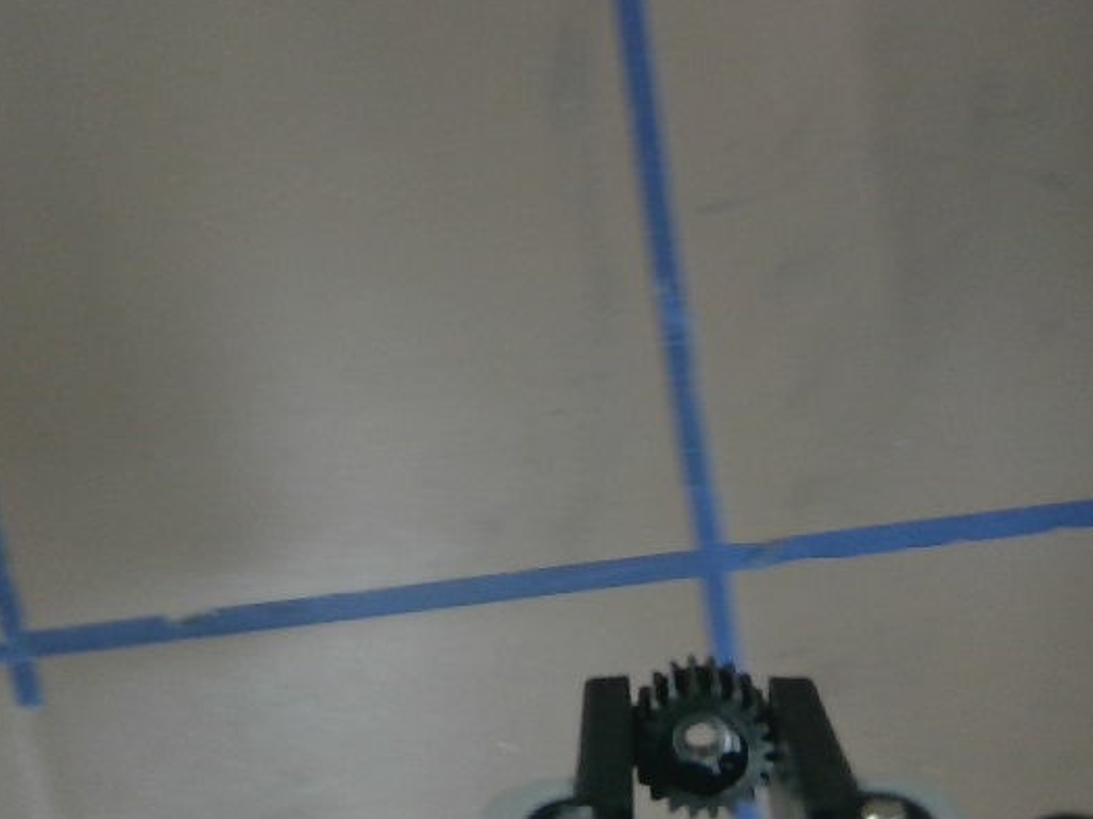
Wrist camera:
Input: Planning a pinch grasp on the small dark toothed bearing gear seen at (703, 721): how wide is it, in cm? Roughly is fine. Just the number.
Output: 2
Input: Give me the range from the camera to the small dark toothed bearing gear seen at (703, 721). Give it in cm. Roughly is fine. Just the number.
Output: 14
